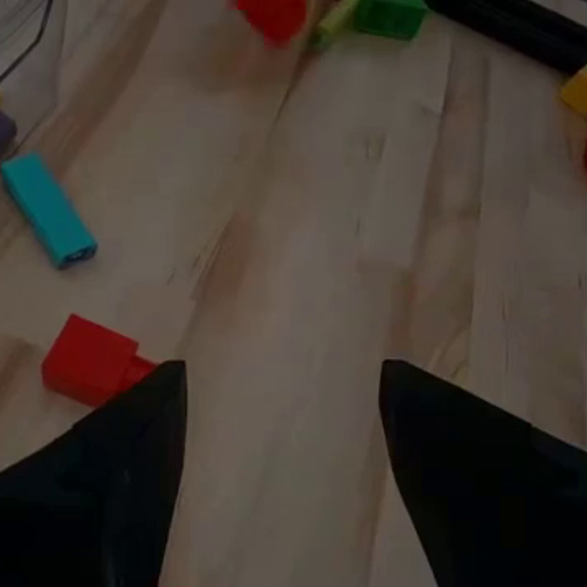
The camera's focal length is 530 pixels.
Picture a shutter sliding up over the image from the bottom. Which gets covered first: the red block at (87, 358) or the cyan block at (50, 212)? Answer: the red block
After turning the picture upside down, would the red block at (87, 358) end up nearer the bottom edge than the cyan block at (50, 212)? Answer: no
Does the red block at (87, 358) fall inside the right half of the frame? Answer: no
